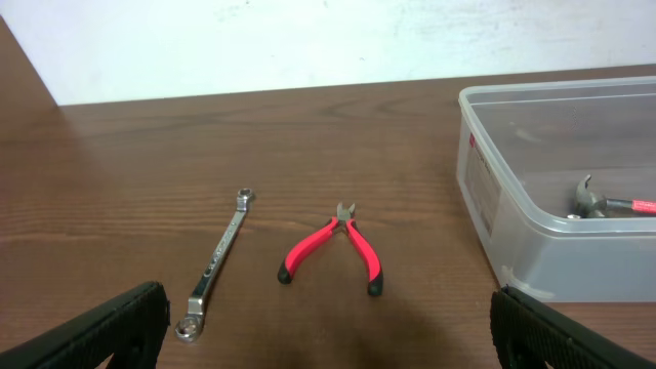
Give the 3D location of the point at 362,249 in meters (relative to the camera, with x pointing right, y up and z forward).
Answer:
(0.028, -0.055, 0.288)

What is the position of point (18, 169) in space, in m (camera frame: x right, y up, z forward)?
(-0.440, 0.022, 0.465)

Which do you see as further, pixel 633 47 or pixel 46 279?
pixel 633 47

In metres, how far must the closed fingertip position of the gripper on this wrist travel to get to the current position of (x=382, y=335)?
0.173

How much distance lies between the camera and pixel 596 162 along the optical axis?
36.7 centimetres

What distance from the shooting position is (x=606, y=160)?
1.201 feet

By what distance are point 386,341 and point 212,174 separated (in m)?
0.289

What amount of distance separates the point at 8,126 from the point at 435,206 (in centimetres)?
69.2

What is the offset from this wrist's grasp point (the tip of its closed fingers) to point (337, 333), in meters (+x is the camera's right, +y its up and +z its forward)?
(0.007, -0.077, 0.153)

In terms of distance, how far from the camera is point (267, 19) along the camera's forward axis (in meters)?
0.532

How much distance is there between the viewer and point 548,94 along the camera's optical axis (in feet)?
1.043

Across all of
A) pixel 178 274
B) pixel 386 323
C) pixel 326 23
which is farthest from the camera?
pixel 326 23

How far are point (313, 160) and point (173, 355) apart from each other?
0.847 feet

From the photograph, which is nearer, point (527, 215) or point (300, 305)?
point (527, 215)

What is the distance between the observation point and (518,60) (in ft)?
1.899

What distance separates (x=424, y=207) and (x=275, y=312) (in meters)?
0.180

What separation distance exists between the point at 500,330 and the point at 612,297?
228 millimetres

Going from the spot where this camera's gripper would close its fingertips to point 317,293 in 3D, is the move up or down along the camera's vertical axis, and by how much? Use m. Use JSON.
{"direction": "down", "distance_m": 0.056}

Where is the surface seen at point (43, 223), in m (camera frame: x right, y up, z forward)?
(-0.323, -0.043, 0.371)

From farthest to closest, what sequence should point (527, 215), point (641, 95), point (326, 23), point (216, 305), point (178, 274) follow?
point (326, 23), point (641, 95), point (178, 274), point (216, 305), point (527, 215)

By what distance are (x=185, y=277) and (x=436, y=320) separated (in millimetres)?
217

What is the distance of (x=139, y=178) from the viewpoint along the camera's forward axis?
423 mm

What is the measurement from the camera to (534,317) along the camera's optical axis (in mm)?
75

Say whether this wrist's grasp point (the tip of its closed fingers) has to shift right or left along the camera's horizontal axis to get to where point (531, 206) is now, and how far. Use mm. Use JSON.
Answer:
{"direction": "right", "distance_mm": 125}

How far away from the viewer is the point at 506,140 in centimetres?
34.7

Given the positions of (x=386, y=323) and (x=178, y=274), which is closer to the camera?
(x=386, y=323)

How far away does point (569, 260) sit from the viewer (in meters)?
0.214
